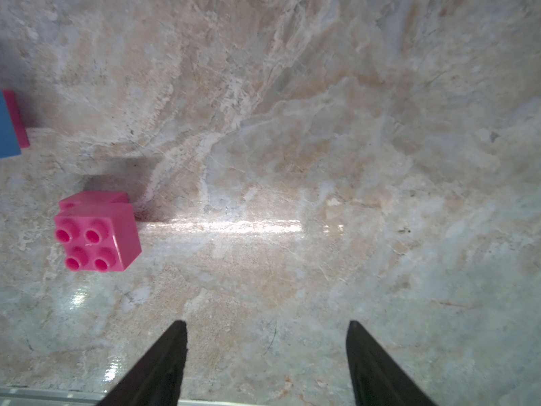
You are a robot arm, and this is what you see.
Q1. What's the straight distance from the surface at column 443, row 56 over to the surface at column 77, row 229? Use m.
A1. 0.209 meters.

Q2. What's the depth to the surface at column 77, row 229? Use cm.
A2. 12.1 centimeters.

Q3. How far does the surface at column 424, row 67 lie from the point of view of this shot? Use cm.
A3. 12.0 centimeters.

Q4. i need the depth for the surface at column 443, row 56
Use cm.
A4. 11.8 centimeters.

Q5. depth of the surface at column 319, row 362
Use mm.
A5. 200 millimeters.

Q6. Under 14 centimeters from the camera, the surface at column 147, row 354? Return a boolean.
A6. True

